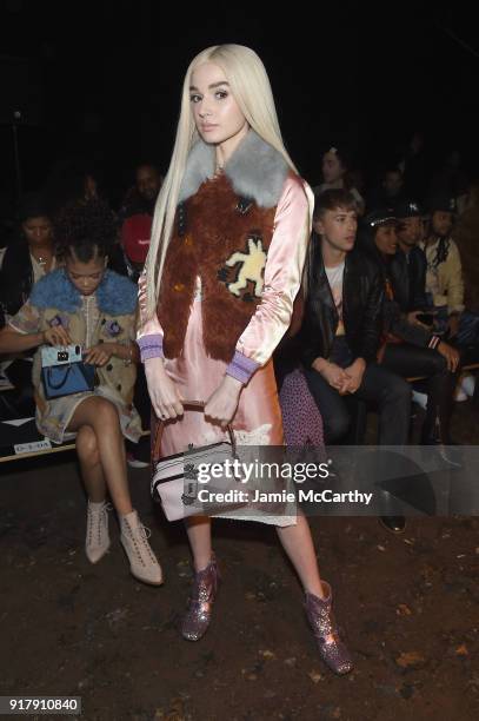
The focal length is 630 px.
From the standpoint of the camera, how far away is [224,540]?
11.0 ft

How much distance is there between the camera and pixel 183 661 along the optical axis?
2551 mm

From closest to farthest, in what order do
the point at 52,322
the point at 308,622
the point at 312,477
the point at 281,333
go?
the point at 281,333
the point at 308,622
the point at 52,322
the point at 312,477

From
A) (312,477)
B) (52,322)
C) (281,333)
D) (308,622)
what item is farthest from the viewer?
(312,477)

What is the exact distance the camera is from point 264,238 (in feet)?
6.84

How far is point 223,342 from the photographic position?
2166 mm

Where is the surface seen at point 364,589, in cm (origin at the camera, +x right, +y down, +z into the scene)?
(59, 107, 296)

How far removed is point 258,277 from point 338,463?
2196 mm

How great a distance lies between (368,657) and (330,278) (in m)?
2.00

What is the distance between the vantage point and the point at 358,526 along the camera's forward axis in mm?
3457

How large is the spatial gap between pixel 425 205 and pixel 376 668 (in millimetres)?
3617

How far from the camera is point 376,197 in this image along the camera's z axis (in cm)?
750

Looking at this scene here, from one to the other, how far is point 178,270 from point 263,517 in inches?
37.9

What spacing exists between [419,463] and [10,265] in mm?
2897

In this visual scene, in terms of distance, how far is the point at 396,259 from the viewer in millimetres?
4328

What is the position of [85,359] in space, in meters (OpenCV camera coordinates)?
(-0.77, 0.00, 3.13)

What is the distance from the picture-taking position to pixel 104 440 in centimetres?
299

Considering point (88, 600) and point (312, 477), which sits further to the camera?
point (312, 477)

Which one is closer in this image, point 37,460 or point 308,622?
point 308,622

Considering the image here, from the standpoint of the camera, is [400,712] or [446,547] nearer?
[400,712]

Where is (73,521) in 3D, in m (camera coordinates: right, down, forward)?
(-0.93, 0.90, 3.52)

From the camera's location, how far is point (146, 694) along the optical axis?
7.87ft

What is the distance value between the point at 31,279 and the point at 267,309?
8.23 ft
